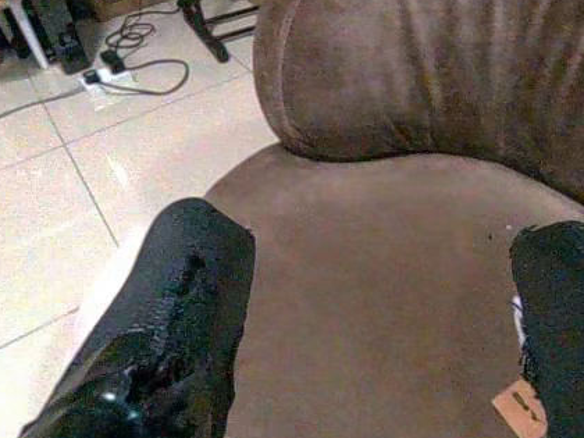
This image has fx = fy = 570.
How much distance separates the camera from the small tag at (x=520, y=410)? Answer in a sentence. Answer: Measured from the camera, the small tag at (x=520, y=410) is 461 mm away.
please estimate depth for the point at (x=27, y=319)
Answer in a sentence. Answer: From where the picture was taken, the point at (x=27, y=319) is about 1148 mm away.
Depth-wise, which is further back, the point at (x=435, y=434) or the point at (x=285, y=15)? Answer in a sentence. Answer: For the point at (x=435, y=434) versus the point at (x=285, y=15), the deeper object is the point at (x=285, y=15).
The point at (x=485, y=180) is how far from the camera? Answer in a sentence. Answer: The camera depth at the point at (x=485, y=180) is 698 mm.
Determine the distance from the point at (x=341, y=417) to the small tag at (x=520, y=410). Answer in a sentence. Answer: The point at (x=341, y=417) and the small tag at (x=520, y=410) sit about 148 mm from each other.
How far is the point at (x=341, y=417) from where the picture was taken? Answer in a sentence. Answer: The camera depth at the point at (x=341, y=417) is 486 mm.
